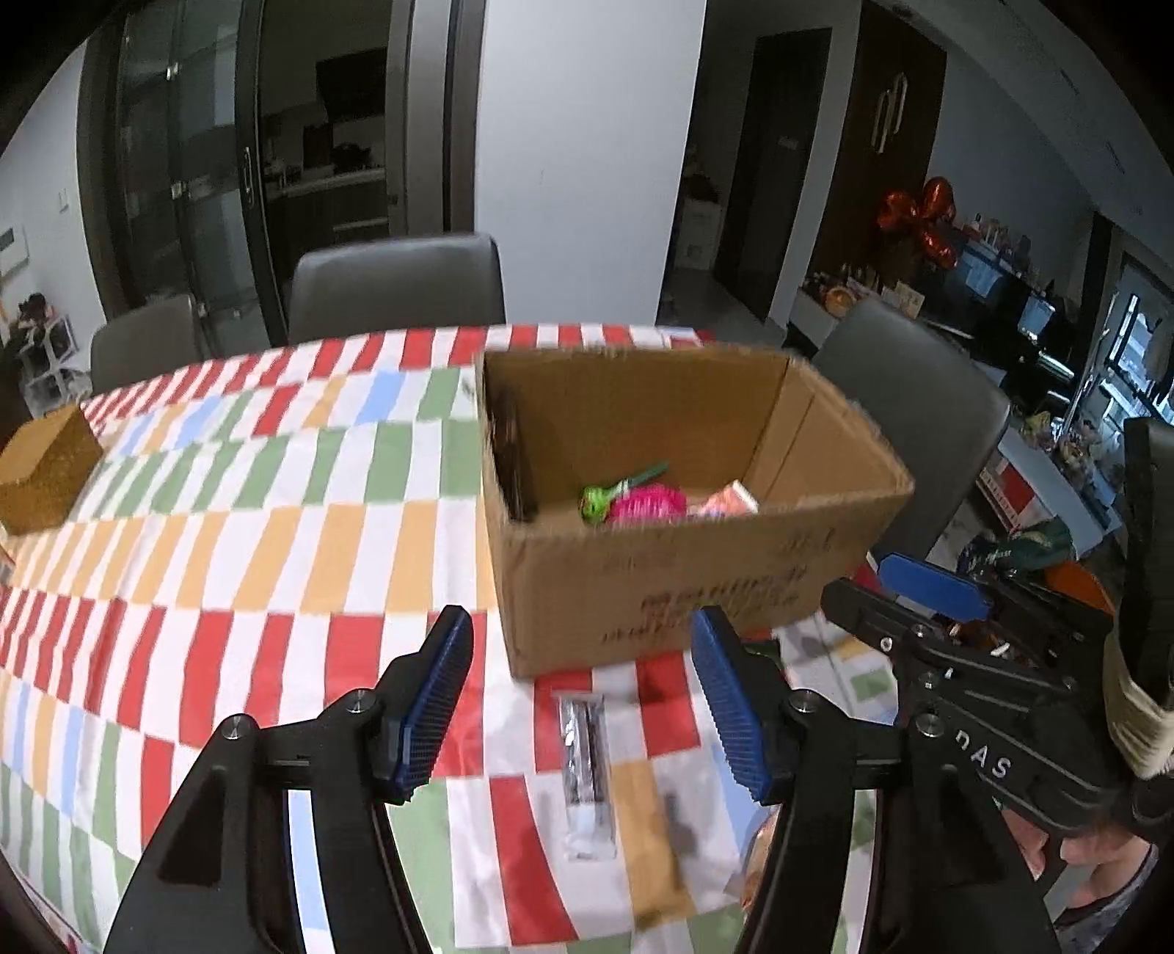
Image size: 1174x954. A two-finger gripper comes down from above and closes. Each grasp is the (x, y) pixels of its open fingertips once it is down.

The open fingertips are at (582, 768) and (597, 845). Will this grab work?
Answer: No

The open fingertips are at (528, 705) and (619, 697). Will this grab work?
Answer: No

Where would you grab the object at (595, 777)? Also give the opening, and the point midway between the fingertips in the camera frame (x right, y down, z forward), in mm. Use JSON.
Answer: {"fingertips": [[547, 812], [630, 799]], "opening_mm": 49, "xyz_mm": [5, 175, 214]}

